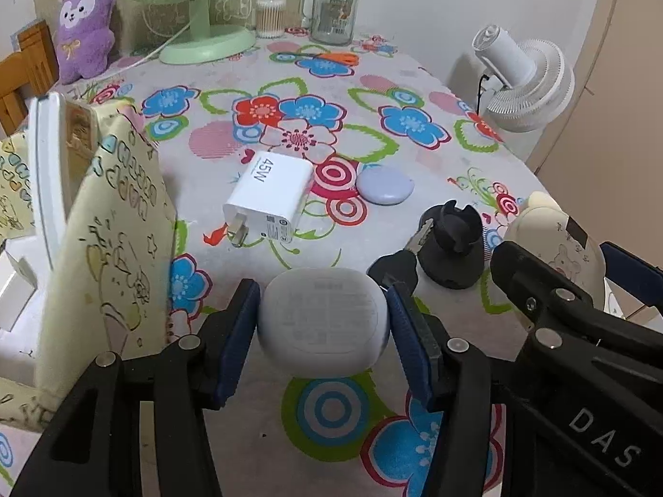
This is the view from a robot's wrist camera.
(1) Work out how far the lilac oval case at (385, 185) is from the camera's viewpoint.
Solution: I'd estimate 22 cm.
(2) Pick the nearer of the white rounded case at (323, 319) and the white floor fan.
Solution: The white rounded case, I think.
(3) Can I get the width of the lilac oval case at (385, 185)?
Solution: roughly 5 cm
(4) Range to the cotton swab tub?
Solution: About 45 cm.
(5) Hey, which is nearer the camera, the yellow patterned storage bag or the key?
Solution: The yellow patterned storage bag is closer to the camera.
